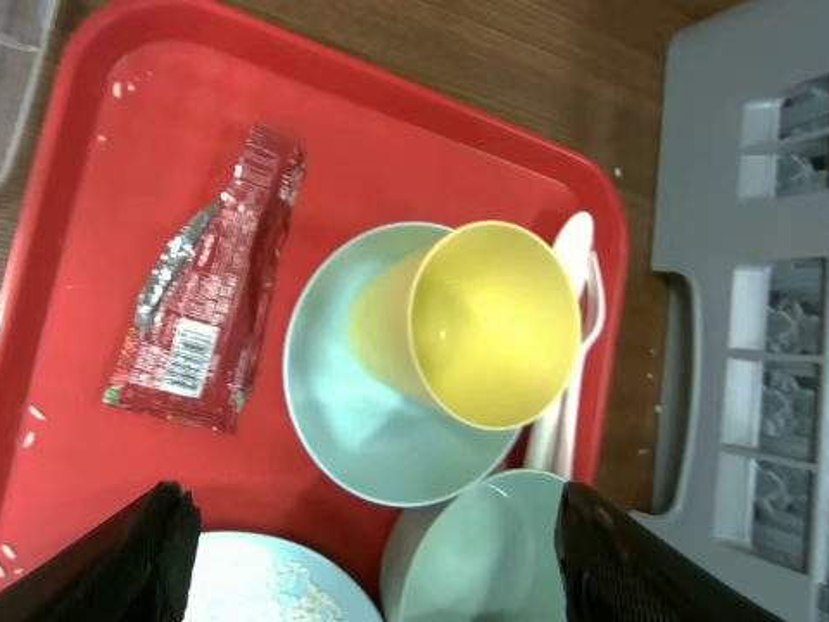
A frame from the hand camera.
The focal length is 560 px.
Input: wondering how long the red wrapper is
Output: Around 13.7 cm.
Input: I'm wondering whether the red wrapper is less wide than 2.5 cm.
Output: No.
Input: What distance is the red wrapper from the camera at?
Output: Around 24.0 cm.
